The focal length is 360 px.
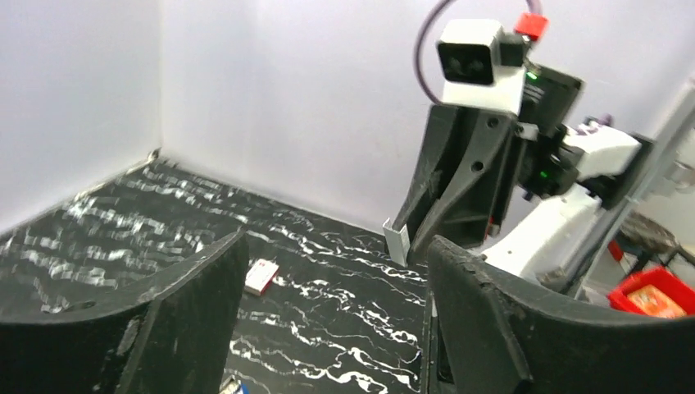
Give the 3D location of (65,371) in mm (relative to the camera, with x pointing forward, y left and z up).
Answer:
(54, 43, -27)

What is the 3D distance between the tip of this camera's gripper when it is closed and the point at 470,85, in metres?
0.192

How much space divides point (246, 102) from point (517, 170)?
2.235 ft

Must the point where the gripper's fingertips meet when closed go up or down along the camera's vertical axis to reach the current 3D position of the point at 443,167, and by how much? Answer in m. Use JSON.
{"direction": "up", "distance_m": 0.042}

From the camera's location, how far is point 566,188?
0.358 meters

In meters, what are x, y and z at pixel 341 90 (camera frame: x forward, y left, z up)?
(0.743, -0.001, 0.230)

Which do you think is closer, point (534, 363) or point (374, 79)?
point (534, 363)

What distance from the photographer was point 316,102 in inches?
30.25

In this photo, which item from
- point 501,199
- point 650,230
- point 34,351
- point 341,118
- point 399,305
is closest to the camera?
point 34,351

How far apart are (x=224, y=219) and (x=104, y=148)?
30.7 cm

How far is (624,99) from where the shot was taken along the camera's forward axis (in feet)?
1.987

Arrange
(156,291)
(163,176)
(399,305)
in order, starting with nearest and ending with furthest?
1. (156,291)
2. (399,305)
3. (163,176)

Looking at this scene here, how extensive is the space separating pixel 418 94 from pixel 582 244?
46.1 cm

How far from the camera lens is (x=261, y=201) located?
0.830 metres

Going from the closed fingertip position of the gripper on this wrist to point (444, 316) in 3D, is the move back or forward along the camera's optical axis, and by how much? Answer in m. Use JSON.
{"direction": "back", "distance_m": 0.029}

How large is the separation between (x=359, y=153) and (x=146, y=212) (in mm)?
456

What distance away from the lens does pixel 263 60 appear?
75.7 cm

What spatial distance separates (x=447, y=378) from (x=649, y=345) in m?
0.540

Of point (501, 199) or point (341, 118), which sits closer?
point (501, 199)

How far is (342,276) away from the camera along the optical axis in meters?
0.669

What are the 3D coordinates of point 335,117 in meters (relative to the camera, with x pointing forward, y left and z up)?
(0.773, 0.012, 0.180)

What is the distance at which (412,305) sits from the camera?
2.098 feet

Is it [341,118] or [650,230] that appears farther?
[650,230]

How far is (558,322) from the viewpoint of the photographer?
0.061 m

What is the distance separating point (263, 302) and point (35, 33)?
553mm

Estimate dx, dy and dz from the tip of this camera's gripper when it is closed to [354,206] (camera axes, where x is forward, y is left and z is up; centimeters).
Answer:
(71.2, -3.5, 0.3)

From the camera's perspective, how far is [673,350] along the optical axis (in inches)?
1.65
